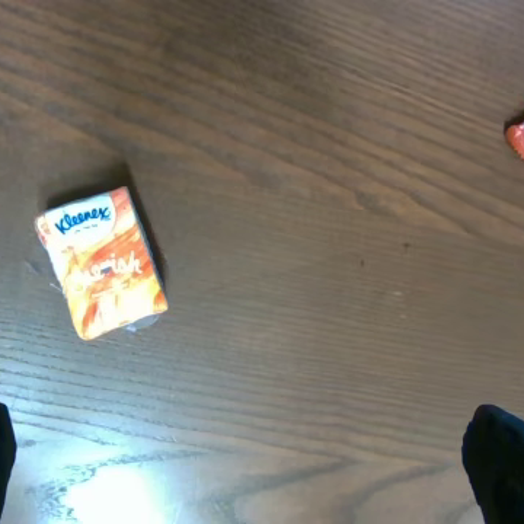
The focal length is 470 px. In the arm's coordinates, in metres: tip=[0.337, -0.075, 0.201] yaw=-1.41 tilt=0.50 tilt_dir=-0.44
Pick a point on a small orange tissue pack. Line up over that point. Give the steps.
Small orange tissue pack: pixel (90, 232)
Spot straight below the gripper: (142, 308)
Offset right in the image ~ -0.028 m
Offset up in the image ~ 0.042 m
Image right, in the arm's axes = (cos(yaw), sin(yaw)) = (cos(-1.41), sin(-1.41)) = (0.160, -0.987)
Image up, in the arm's axes = (-sin(yaw), cos(yaw)) = (0.987, 0.160)
Move = offset right * image right + offset up * image up = -0.028 * (0.160, -0.987) + 0.042 * (0.987, 0.160) = (0.037, 0.034) m
Target = tip + move = (0.337, -0.075) + (0.037, 0.034) = (0.374, -0.041) m
Distance to move = sqrt(0.037**2 + 0.034**2) = 0.050 m
Lined up already (within 0.02 m)? 0.050 >= 0.02, so no
